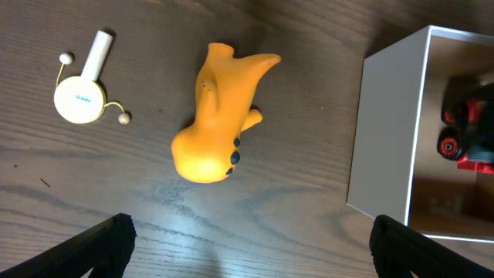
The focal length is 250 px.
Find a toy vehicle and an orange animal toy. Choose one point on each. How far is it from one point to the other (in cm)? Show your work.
Toy vehicle: pixel (475, 157), depth ≈ 22.7 cm
Orange animal toy: pixel (206, 143), depth ≈ 23.3 cm
Offset in the image plane ≈ 24.7 cm
Depth offset = 23.3 - 22.7 = 0.6 cm
Straight-line distance = √(offset in the image plane² + depth offset²) = √(24.7² + 0.6²) = 24.7 cm
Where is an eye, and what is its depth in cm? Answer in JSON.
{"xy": [235, 155], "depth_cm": 24.2}
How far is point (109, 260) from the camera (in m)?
0.08
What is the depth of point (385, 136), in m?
0.25
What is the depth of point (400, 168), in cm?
22.5
